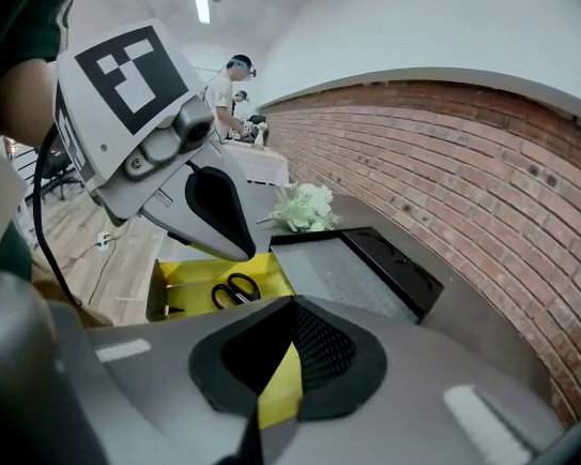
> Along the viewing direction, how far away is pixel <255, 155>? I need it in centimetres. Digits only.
135.5
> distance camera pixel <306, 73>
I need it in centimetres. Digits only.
113.9
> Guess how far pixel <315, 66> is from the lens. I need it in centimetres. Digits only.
100.2
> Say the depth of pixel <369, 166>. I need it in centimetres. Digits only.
81.2
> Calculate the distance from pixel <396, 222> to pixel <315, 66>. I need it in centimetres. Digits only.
146.7
